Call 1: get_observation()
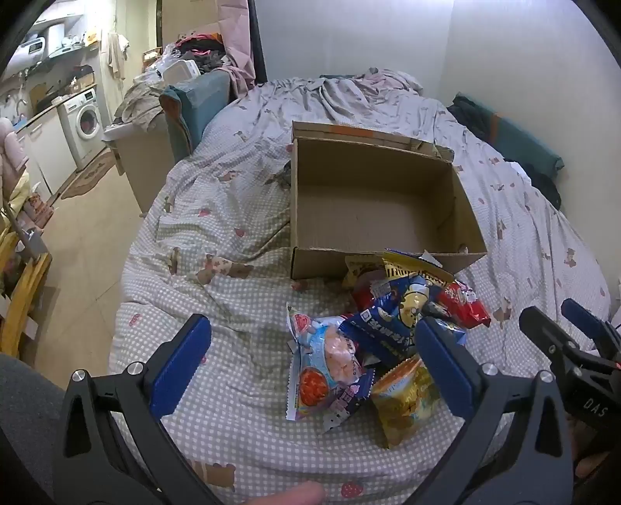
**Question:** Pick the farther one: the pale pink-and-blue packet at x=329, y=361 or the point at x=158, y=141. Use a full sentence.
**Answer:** From the camera's viewpoint, the farther of the pale pink-and-blue packet at x=329, y=361 and the point at x=158, y=141 is the point at x=158, y=141.

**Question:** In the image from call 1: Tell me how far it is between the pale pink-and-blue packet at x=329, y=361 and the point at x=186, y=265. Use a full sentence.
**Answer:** The vector from the pale pink-and-blue packet at x=329, y=361 to the point at x=186, y=265 has a length of 25.2 cm.

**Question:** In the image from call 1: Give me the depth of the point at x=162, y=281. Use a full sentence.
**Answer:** The point at x=162, y=281 lies at roughly 31.4 cm from the camera.

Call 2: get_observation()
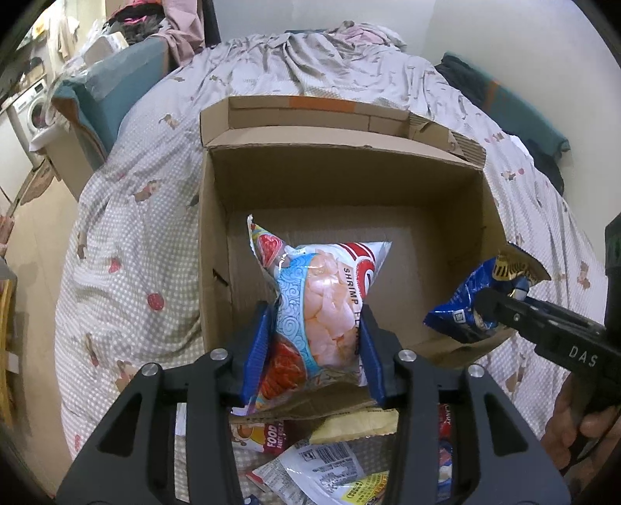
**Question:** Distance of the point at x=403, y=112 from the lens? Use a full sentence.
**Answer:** The point at x=403, y=112 appears at a camera distance of 32.9 cm.

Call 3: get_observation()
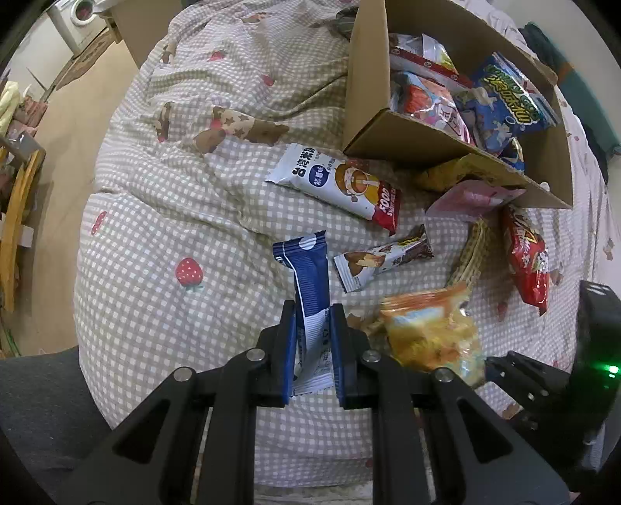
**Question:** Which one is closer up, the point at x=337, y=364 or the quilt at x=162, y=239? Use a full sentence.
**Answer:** Of the point at x=337, y=364 and the quilt at x=162, y=239, the one in front from the camera's view is the point at x=337, y=364.

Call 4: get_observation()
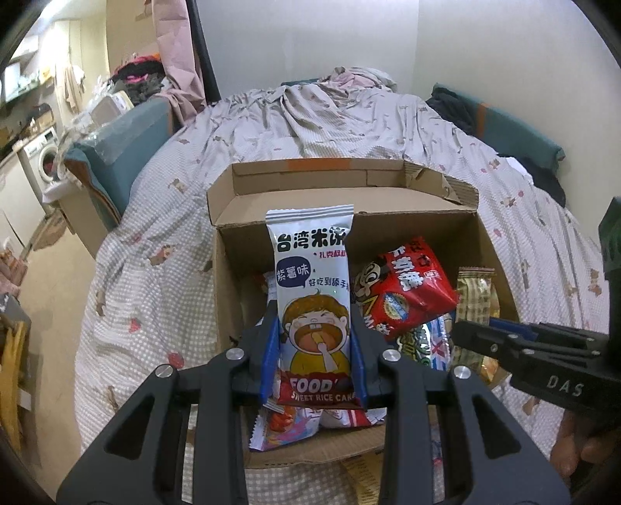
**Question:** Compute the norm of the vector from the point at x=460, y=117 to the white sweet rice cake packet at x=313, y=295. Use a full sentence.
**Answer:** The direct distance between the point at x=460, y=117 and the white sweet rice cake packet at x=313, y=295 works out to 134.0 cm.

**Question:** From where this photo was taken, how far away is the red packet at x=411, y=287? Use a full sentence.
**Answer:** The red packet at x=411, y=287 lies at roughly 19.3 cm from the camera.

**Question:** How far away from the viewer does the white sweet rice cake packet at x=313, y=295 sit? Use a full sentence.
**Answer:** The white sweet rice cake packet at x=313, y=295 appears at a camera distance of 10.0 cm.

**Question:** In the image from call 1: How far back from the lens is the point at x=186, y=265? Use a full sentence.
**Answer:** The point at x=186, y=265 appears at a camera distance of 32.1 cm.

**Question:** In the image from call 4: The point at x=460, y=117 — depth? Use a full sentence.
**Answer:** The point at x=460, y=117 is at a depth of 93.3 cm.

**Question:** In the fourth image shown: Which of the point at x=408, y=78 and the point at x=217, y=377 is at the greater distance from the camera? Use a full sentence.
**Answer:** Depth comparison of the point at x=408, y=78 and the point at x=217, y=377: the farther is the point at x=408, y=78.

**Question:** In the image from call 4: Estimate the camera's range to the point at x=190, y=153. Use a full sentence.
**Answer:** The point at x=190, y=153 lies at roughly 52.4 cm from the camera.

